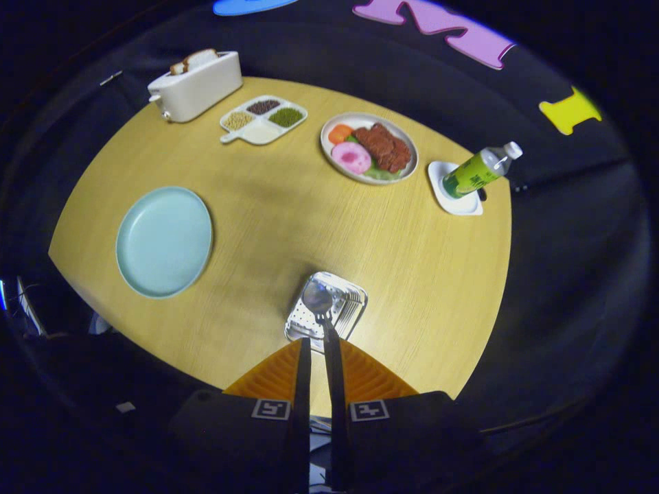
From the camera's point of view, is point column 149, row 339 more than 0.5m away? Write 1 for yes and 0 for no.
0

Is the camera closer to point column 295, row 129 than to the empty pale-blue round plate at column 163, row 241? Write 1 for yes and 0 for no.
0

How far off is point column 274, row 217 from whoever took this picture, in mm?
367mm.

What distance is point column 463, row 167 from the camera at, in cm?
33.1cm.

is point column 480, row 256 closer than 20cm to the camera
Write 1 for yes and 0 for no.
0

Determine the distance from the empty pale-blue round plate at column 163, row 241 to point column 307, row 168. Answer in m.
0.308m.

